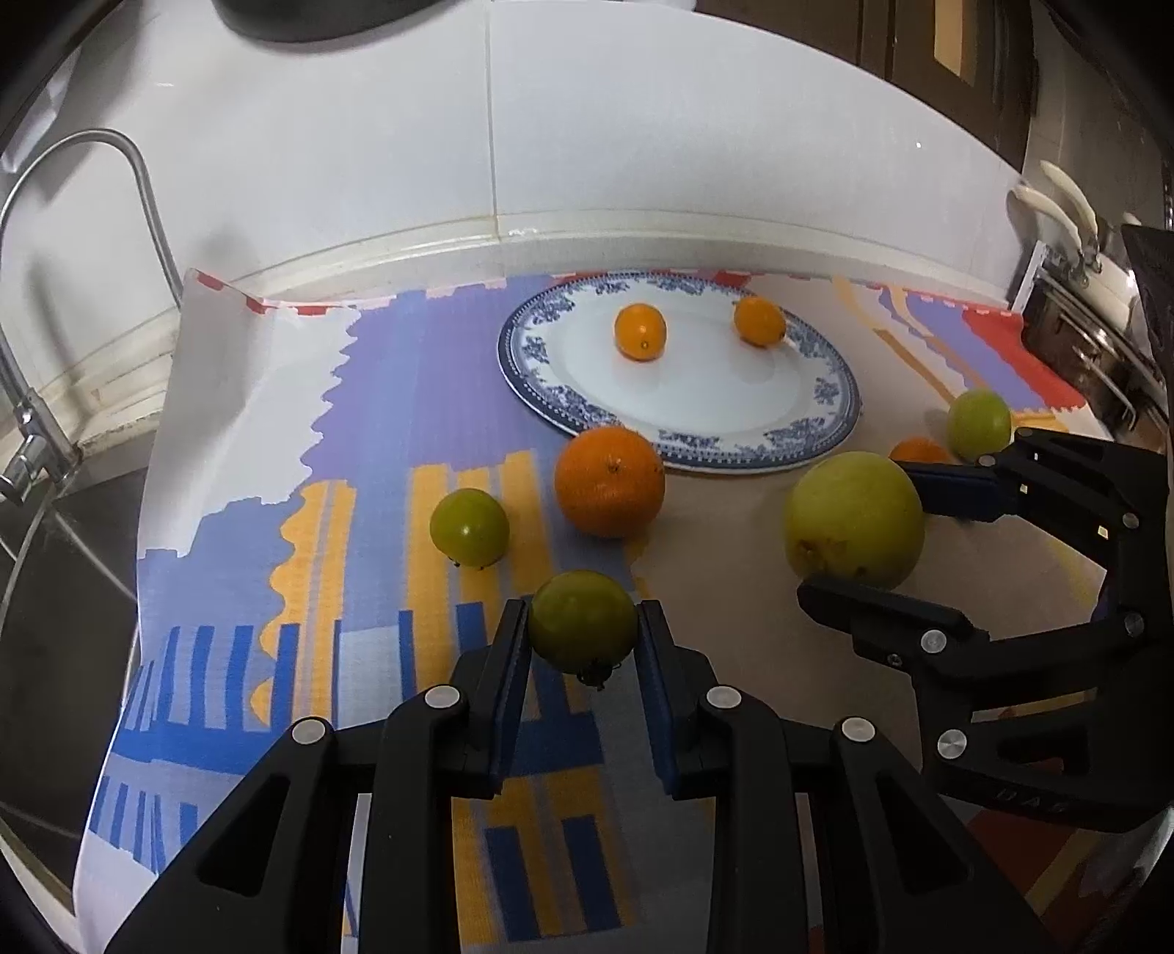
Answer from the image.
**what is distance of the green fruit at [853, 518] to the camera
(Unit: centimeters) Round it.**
11 centimeters.

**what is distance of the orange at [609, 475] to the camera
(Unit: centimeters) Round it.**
16 centimeters.

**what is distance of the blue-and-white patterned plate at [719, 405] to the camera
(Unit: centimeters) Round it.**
23 centimeters.

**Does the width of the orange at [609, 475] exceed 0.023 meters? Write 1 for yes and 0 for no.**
1

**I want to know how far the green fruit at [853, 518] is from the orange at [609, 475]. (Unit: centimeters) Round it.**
I get 8 centimeters.

